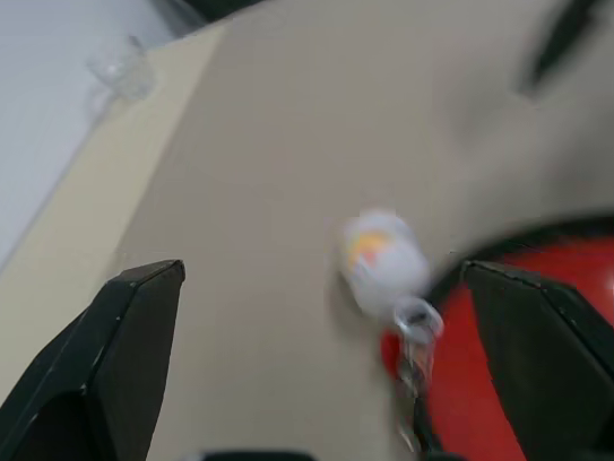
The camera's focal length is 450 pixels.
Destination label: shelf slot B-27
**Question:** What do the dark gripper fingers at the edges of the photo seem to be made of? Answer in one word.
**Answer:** Plastic

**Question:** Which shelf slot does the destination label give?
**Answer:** The label gives shelf slot B-27.

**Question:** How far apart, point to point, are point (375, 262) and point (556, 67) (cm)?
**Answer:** 13.0 centimetres

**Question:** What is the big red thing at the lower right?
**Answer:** It looks like a rounded dish or tray with a dark rim, though it is too blurry to be certain.

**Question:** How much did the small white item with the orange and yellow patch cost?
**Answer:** The photo doesn't show what it cost, so I can't tell.

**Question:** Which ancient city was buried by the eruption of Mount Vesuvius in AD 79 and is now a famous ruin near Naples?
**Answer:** The city was Pompeii.

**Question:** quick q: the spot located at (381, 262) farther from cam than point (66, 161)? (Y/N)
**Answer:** N

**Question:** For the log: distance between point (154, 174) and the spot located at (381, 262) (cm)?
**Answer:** 35.8 centimetres

